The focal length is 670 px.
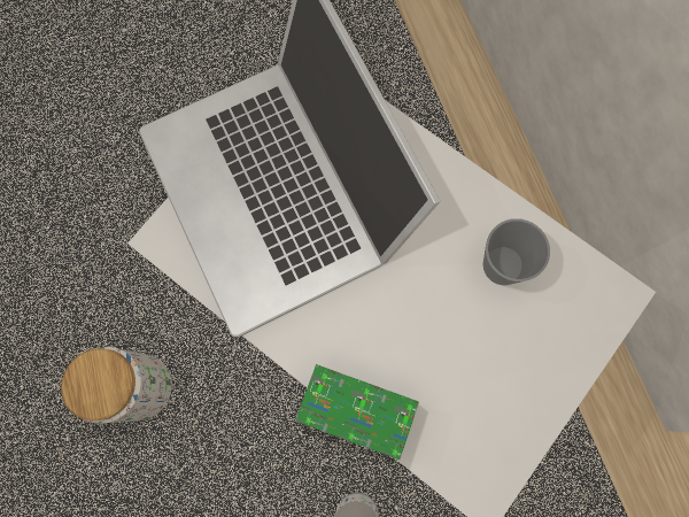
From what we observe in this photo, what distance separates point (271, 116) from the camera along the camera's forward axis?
0.939 metres

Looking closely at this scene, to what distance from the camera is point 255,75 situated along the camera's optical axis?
0.955 meters

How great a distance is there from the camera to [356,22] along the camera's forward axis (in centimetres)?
98.0

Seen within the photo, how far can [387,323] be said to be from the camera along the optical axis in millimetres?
886

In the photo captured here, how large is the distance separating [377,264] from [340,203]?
0.097 meters

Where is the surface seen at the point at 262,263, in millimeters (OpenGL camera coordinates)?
(-108, -7, -897)

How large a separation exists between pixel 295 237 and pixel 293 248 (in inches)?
0.63

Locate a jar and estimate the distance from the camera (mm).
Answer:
(115, 385), 741 mm

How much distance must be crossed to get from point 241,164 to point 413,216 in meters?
0.288

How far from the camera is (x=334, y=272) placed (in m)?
0.891

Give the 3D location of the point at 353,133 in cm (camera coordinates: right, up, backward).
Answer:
(1.1, 15.2, -82.0)

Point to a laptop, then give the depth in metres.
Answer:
(291, 172), 0.921 metres

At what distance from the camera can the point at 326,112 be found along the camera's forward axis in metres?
0.866

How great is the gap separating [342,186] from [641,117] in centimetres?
53.3

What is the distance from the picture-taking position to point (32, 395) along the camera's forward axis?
2.909 feet

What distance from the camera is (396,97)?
3.125 ft

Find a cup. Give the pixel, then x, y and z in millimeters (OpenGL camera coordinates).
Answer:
[516,252], at (230, 9, -893)
